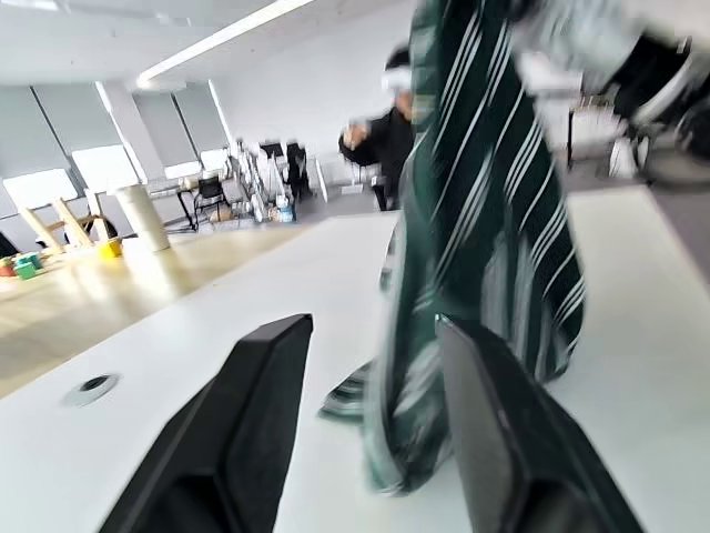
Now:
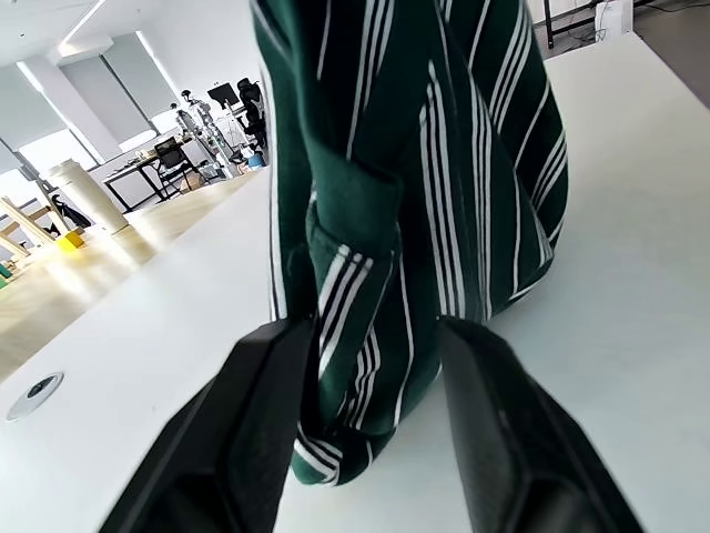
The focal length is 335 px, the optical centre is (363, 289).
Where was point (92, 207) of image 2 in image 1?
[143, 226]
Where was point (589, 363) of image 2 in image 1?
hidden
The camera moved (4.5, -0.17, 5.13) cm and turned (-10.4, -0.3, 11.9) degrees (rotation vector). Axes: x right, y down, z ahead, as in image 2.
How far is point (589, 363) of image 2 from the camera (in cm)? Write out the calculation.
Match in image 1: hidden, so can't triangulate
Depth ≈ 15.0 cm
